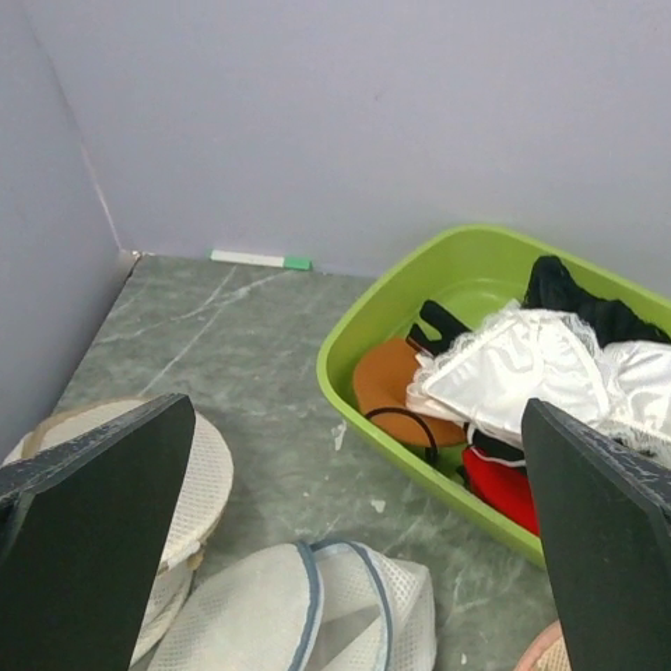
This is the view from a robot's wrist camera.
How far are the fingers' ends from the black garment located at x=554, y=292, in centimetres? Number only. 43.5
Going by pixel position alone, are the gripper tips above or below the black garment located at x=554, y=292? below
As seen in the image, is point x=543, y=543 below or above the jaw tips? below
